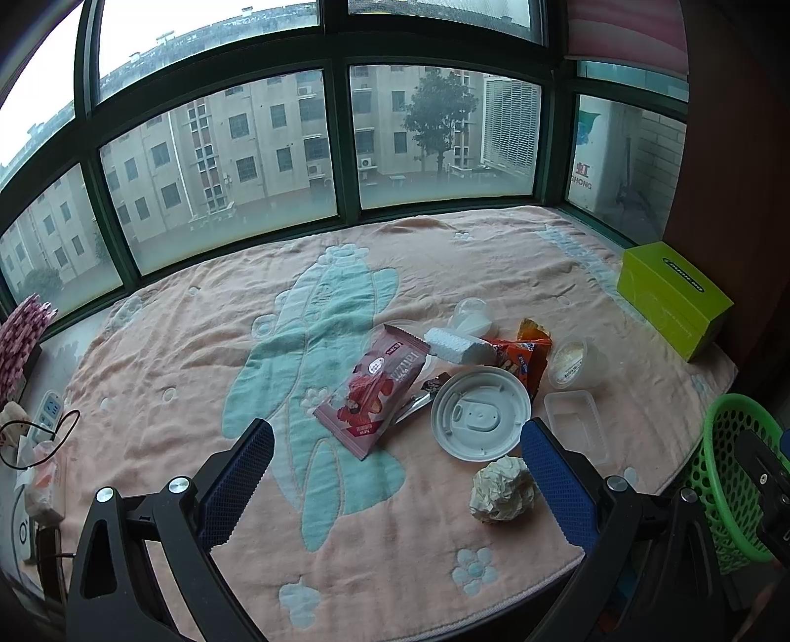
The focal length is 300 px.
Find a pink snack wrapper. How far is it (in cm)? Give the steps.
Location: (375, 388)
Edge pixels: (336, 438), (418, 336)
Apparent span = √((418 - 336)² + (438 - 336)²) = 131 px
Actual span ≈ 13.6 cm
Depth = focal length · actual span / apparent span = 300 · 13.6 / 131 = 31.1 cm
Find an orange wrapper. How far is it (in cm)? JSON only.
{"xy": [524, 353], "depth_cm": 29.5}
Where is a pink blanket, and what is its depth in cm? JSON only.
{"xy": [173, 346], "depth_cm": 40.6}
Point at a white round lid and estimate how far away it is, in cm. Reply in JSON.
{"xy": [480, 413], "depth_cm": 28.4}
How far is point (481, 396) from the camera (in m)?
0.297
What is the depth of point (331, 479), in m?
0.260
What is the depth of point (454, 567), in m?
0.192
